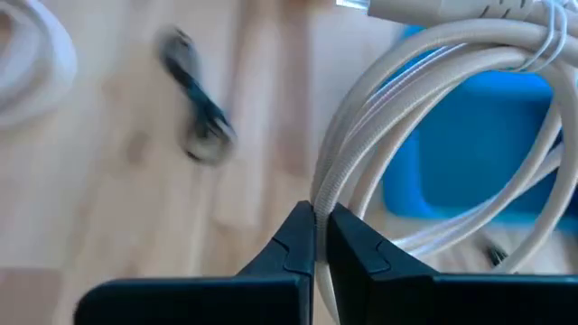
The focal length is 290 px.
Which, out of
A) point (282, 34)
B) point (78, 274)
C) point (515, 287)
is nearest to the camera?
point (515, 287)

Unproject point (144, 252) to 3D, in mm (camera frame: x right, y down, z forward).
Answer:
(-118, 71, 228)

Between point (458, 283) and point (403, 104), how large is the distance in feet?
0.202

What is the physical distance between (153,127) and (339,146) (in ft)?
0.718

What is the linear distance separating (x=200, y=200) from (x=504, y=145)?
35.1cm

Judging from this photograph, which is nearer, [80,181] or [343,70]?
[80,181]

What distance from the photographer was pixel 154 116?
0.264 meters

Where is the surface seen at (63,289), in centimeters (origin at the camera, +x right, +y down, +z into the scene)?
(-16.7, 9.1, 20.9)

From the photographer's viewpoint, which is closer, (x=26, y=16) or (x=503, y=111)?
(x=26, y=16)

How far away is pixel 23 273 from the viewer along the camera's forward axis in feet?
0.678

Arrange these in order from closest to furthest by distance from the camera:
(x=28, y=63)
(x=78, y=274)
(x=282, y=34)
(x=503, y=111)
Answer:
(x=78, y=274) → (x=28, y=63) → (x=282, y=34) → (x=503, y=111)

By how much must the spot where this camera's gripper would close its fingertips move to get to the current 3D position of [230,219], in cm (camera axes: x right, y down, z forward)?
(-6.5, 3.1, 14.2)

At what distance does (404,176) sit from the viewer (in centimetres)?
25.3

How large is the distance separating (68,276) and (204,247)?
97mm

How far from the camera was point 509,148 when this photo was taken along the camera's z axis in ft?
1.148

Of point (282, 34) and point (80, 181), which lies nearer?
point (80, 181)

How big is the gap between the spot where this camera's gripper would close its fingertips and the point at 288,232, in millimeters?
33

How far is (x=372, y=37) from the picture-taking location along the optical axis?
0.356 m

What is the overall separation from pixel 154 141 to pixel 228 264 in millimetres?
125

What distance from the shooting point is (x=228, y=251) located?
24.3 cm

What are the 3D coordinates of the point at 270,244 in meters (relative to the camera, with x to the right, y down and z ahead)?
(-0.006, 0.020, 0.072)

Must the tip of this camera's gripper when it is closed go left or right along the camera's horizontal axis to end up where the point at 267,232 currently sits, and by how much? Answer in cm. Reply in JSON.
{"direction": "left", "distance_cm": 3.4}

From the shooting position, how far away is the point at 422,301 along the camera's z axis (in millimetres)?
39

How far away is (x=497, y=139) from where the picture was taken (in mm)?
351

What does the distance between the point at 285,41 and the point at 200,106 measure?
4.95 inches

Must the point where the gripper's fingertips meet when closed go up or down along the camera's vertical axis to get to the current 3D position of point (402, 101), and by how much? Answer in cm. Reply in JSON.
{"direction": "up", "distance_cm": 3.7}

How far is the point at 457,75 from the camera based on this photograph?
8.5cm
